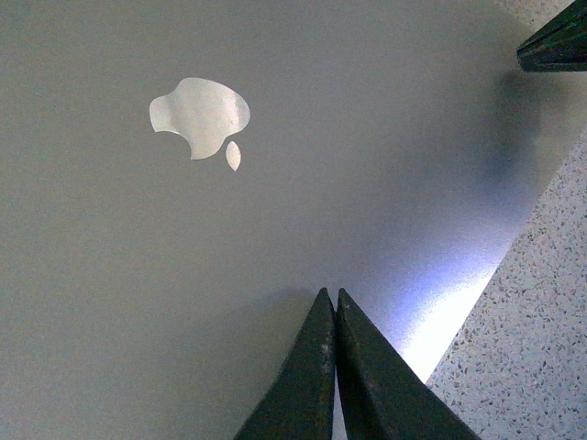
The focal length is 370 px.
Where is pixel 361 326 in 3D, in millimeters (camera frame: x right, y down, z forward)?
(15, 22, 81)

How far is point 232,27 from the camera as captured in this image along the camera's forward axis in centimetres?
13.8

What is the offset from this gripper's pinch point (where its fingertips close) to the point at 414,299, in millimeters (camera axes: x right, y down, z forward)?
(29, 2, 12)

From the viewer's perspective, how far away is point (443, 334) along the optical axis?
0.117m

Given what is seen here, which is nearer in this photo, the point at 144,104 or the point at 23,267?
the point at 23,267

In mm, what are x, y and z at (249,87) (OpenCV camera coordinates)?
(-16, -49, 129)

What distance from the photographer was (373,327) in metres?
0.081

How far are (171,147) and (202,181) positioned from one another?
0.054 feet

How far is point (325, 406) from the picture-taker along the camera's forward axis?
0.061 meters

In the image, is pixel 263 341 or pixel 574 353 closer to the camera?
pixel 263 341

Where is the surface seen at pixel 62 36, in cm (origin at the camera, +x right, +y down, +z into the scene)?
(-8.3, -6.8, 13.0)

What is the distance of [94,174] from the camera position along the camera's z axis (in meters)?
0.113

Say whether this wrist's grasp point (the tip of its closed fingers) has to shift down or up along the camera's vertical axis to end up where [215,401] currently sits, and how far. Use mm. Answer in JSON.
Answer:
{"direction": "down", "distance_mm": 25}

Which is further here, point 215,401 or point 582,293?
point 582,293

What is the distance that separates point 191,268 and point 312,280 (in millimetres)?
36

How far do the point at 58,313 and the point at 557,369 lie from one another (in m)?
0.213

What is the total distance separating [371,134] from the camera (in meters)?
0.130

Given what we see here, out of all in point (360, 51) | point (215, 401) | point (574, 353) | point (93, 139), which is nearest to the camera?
point (215, 401)

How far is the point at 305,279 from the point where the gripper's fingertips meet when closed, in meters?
0.011

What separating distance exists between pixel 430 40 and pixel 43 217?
6.22 inches

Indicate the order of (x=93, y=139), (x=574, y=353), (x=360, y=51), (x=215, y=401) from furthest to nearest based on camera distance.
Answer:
(x=574, y=353), (x=360, y=51), (x=93, y=139), (x=215, y=401)

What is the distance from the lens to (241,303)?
0.105 meters

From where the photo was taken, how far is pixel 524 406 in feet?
0.546

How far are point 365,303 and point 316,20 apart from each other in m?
0.110

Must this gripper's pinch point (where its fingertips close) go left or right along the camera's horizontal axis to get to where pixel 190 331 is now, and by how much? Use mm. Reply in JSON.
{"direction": "left", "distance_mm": 37}

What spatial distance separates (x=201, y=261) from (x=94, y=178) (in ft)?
0.141

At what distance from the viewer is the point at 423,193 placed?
4.96 inches
